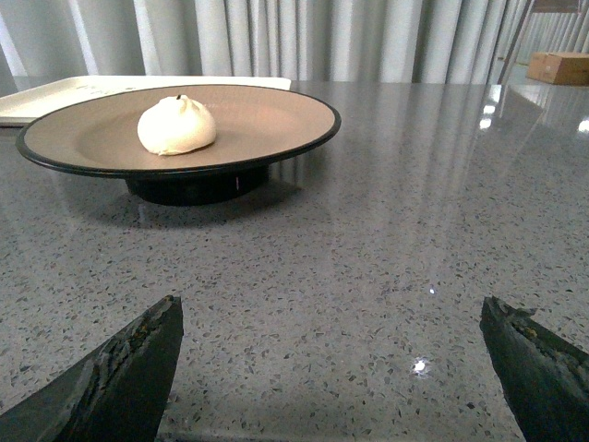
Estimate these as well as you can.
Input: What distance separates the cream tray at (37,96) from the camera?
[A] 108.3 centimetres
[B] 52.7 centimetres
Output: B
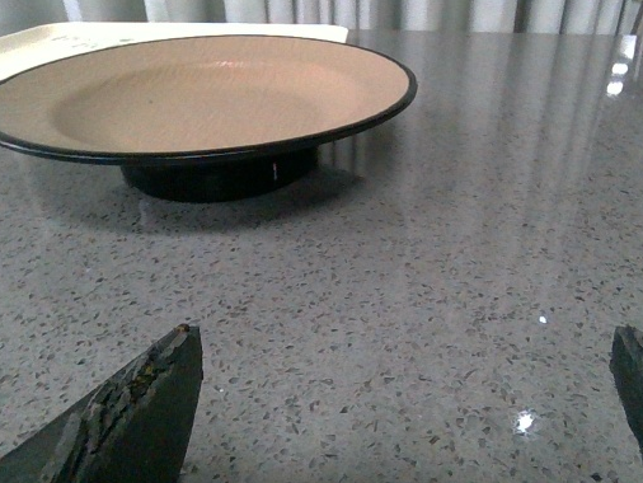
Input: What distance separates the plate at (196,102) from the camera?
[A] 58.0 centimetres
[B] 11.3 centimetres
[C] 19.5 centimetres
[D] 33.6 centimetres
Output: D
